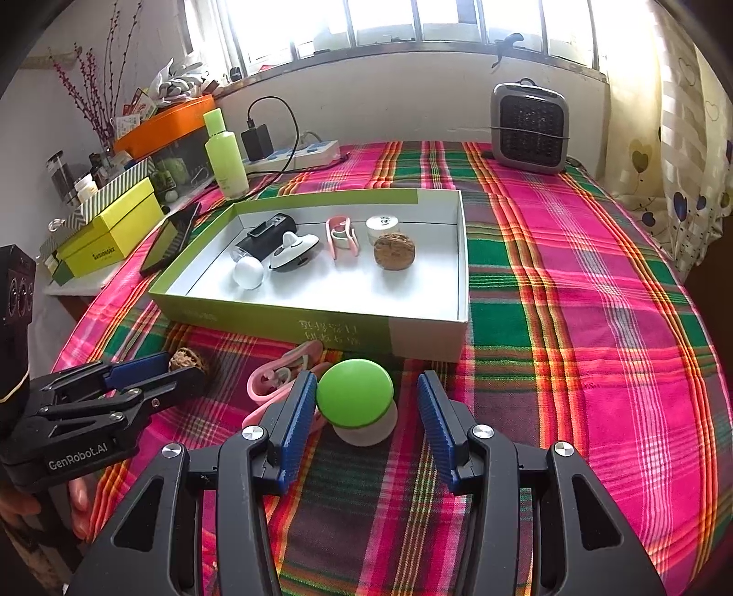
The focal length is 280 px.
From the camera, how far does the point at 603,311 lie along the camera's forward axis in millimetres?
150

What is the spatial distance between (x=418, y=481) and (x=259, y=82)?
769 mm

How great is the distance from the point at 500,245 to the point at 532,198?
0.401ft

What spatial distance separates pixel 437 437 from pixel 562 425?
8.4 centimetres

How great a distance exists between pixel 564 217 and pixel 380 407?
0.276 metres

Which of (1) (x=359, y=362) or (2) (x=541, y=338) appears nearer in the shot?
(1) (x=359, y=362)

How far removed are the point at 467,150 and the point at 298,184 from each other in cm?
29.0

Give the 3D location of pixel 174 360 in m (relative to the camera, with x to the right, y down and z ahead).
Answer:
(-0.120, 0.033, 0.147)

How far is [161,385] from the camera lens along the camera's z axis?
121 millimetres

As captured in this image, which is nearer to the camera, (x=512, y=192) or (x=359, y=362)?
(x=359, y=362)

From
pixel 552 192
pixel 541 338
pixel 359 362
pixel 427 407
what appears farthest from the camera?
pixel 552 192

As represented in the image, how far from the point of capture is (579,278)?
17.4cm

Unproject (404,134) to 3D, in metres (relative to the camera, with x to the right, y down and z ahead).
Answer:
(0.088, -0.378, 0.529)

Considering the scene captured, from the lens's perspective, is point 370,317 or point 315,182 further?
point 315,182

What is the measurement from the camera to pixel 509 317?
6.41 inches

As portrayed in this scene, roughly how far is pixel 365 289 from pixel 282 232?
0.112m

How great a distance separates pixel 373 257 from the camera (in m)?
0.223

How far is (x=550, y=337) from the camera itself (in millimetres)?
147

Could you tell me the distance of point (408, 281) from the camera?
0.650 feet

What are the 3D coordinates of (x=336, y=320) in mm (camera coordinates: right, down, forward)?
(-14, 6, 143)

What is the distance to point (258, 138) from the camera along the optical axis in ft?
1.398

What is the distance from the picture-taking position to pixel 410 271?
0.205 metres

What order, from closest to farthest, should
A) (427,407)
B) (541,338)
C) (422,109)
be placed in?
(427,407) → (541,338) → (422,109)
